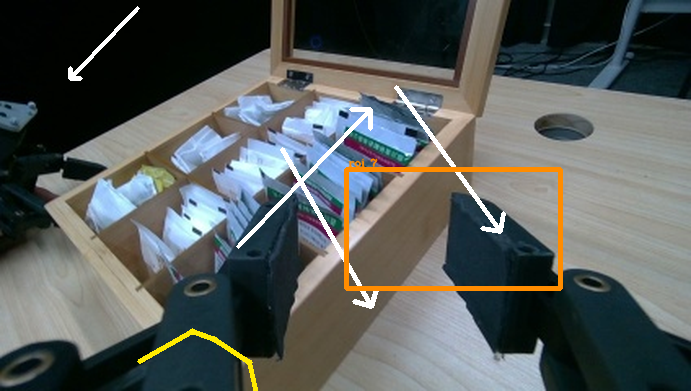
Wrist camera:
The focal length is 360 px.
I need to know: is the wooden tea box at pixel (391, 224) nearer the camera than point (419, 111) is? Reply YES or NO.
YES

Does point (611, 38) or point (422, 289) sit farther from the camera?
point (611, 38)

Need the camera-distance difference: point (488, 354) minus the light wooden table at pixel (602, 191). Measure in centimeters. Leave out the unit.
-7

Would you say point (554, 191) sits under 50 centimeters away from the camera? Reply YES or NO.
YES

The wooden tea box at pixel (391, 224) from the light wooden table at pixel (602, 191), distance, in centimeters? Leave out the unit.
19

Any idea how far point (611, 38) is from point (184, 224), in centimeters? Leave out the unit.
228

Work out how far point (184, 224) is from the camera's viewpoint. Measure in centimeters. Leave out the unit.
24

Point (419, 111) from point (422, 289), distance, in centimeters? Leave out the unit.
13

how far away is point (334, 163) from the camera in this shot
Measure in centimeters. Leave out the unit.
22

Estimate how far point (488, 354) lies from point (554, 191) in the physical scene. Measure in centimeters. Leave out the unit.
15

